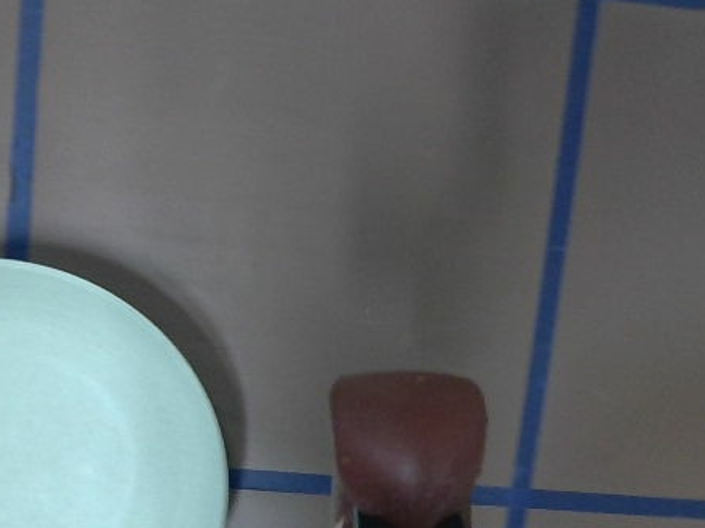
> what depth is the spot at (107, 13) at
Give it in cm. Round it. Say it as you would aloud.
Thirty-two centimetres
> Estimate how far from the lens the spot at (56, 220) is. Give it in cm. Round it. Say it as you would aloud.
Thirty-three centimetres
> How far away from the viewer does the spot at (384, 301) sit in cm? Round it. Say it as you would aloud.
Thirty-four centimetres
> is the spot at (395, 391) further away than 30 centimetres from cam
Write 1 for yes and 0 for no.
0
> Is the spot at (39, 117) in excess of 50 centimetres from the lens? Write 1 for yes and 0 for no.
0
